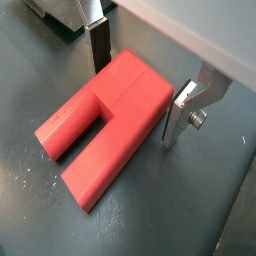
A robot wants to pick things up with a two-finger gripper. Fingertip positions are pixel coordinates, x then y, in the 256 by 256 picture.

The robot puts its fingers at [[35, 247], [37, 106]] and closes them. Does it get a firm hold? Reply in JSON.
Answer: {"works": false, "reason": "slips"}

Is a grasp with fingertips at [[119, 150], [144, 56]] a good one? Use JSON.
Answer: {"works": false, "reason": "finger_hits_object"}

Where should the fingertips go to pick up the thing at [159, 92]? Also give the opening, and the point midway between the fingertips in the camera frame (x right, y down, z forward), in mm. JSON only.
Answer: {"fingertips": [[102, 68], [172, 131]], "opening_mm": 87, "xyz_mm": [8, -22, 150]}

